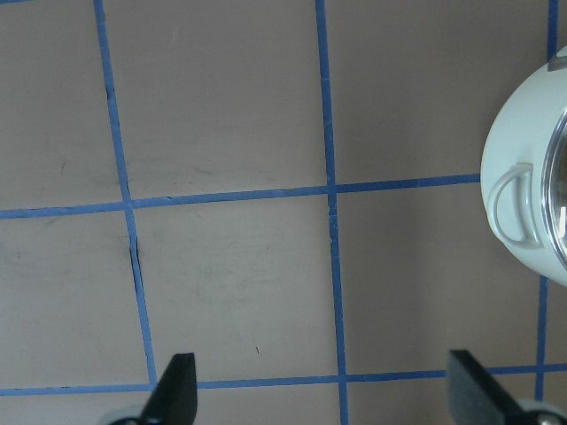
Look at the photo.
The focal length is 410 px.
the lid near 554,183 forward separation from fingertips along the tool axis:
17 cm
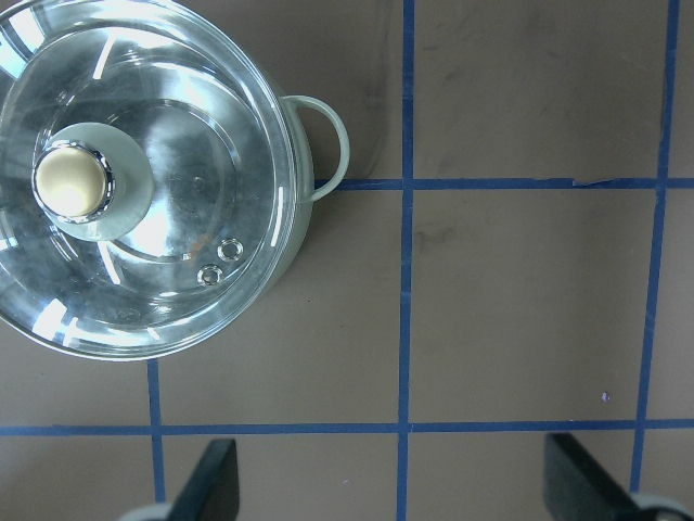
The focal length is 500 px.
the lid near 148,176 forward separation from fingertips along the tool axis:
15 cm
